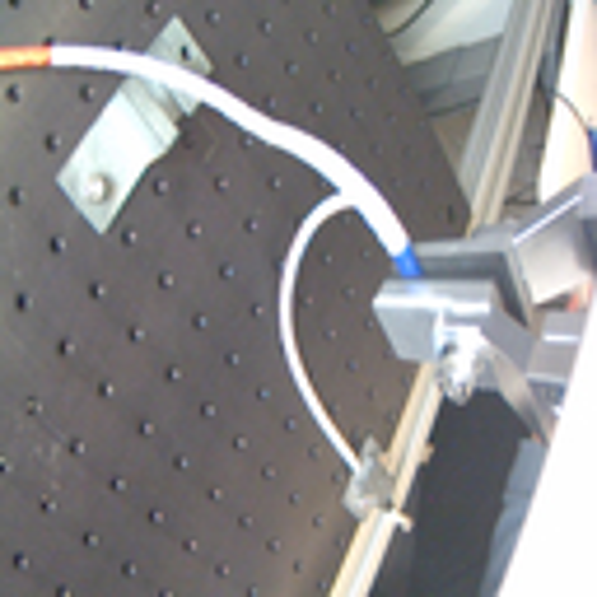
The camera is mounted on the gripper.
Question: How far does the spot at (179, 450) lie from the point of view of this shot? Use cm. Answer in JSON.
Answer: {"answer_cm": 24.5}

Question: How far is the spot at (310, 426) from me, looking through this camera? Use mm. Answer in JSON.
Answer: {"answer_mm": 298}

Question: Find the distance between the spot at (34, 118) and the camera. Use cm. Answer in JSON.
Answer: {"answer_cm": 19.7}

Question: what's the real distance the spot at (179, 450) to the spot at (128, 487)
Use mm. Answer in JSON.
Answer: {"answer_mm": 31}

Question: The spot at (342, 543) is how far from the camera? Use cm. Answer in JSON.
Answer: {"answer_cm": 31.7}

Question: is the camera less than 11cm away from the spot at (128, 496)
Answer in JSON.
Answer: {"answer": false}

